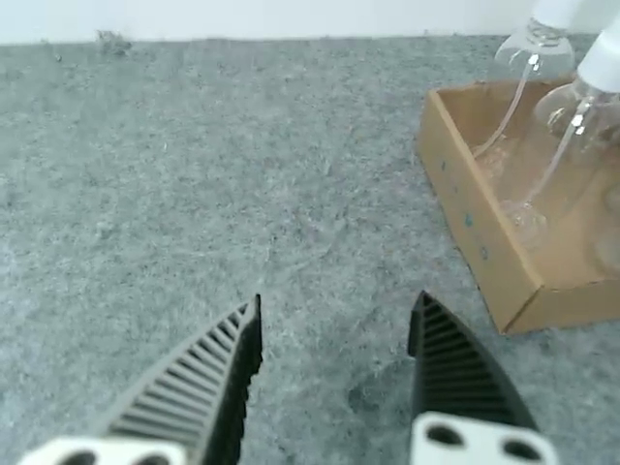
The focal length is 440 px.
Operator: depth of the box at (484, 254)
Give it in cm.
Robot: In camera coordinates, the box at (484, 254) has a depth of 25.3 cm.
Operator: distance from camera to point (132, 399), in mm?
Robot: Along the camera's viewing axis, point (132, 399) is 85 mm out.
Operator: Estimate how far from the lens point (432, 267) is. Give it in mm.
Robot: Point (432, 267) appears at a camera distance of 277 mm.
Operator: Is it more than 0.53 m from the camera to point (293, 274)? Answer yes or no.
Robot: no
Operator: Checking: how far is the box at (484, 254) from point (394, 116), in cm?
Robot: The straight-line distance between the box at (484, 254) and point (394, 116) is 15.5 cm.
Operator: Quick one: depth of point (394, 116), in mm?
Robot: From the viewpoint of this photo, point (394, 116) is 359 mm away.
